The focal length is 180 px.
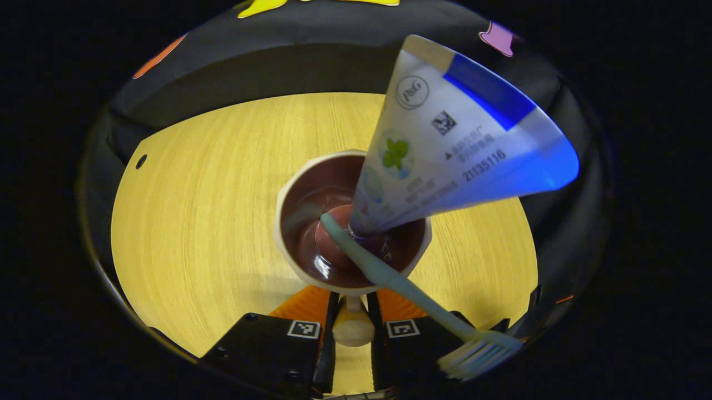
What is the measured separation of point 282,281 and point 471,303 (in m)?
0.29

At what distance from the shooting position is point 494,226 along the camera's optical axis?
0.26 metres

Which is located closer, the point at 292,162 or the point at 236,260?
the point at 236,260

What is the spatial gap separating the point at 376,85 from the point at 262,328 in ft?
1.54

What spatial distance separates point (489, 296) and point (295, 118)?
564mm

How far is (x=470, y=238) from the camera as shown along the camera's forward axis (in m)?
0.25

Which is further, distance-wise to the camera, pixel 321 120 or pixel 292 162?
pixel 321 120

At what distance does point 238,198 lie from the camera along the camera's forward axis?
248 mm

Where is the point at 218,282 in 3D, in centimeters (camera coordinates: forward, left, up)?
(18.5, 20.6, -13.4)

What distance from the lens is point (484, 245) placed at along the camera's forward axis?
0.795ft

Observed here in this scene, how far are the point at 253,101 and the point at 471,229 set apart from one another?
627 millimetres

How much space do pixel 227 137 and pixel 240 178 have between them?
0.16 meters

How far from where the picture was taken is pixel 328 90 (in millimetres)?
334

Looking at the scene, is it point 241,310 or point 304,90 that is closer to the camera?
point 241,310

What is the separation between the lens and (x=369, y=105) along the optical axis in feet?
1.24

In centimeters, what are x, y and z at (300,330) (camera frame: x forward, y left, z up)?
(5.3, 2.2, -6.0)

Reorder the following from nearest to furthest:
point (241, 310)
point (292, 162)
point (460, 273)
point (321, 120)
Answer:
point (241, 310), point (460, 273), point (292, 162), point (321, 120)

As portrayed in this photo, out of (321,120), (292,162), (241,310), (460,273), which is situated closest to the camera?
(241,310)

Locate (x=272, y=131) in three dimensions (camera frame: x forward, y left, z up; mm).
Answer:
(318, 173, 174)

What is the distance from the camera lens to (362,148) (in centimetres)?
31.5

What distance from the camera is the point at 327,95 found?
0.39 meters

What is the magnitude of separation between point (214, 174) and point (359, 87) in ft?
1.24

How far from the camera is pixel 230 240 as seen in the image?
21.8 centimetres
